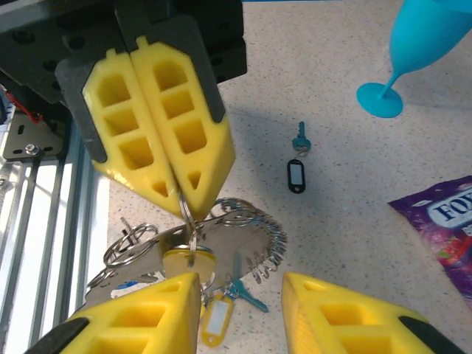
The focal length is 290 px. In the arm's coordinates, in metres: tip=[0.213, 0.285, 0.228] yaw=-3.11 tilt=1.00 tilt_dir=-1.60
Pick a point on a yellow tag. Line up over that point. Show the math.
Yellow tag: pixel (218, 311)
Where the gripper would land: (219, 330)
Offset right in the picture ~ 0.000 m
Offset up in the picture ~ 0.017 m
Picture right, in the arm's axes = (cos(yaw), sin(yaw)) = (cos(-3.11), sin(-3.11)) = (-1.000, -0.032)
Picture up, in the arm's axes = (-sin(yaw), cos(yaw)) = (0.032, -1.000)
Move = offset right * picture right + offset up * picture up = 0.000 * (-1.000, -0.032) + 0.017 * (0.032, -1.000) = (0.001, -0.017) m
Goal = tip + move = (0.213, 0.285) + (0.001, -0.017) = (0.214, 0.268) m
Length of the move = sqrt(0.001**2 + (-0.017)**2) = 0.017 m
Lined up to begin with (within 0.02 m)? 0.017 < 0.02, so yes
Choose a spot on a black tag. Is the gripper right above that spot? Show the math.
Black tag: pixel (296, 169)
Where the gripper would land: (219, 330)
Offset right in the picture ~ 0.095 m
Offset up in the picture ~ 0.187 m
Picture right, in the arm's axes = (cos(yaw), sin(yaw)) = (cos(-3.11), sin(-3.11)) = (-1.000, -0.032)
Picture up, in the arm's axes = (-sin(yaw), cos(yaw)) = (0.032, -1.000)
Move = offset right * picture right + offset up * picture up = 0.095 * (-1.000, -0.032) + 0.187 * (0.032, -1.000) = (-0.089, -0.190) m
Goal = tip + move = (0.213, 0.285) + (-0.089, -0.190) = (0.124, 0.095) m
Length of the move = sqrt((-0.089)**2 + (-0.190)**2) = 0.210 m
Lined up (within 0.02 m)? 0.210 >= 0.02, so no
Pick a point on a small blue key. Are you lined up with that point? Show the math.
Small blue key: pixel (300, 143)
Where the gripper would land: (219, 330)
Offset right in the picture ~ 0.105 m
Offset up in the picture ~ 0.230 m
Picture right, in the arm's axes = (cos(yaw), sin(yaw)) = (cos(-3.11), sin(-3.11)) = (-1.000, -0.032)
Picture up, in the arm's axes = (-sin(yaw), cos(yaw)) = (0.032, -1.000)
Move = offset right * picture right + offset up * picture up = 0.105 * (-1.000, -0.032) + 0.230 * (0.032, -1.000) = (-0.098, -0.233) m
Goal = tip + move = (0.213, 0.285) + (-0.098, -0.233) = (0.115, 0.052) m
Length of the move = sqrt((-0.098)**2 + (-0.233)**2) = 0.253 m
Lined up (within 0.02 m)? 0.253 >= 0.02, so no
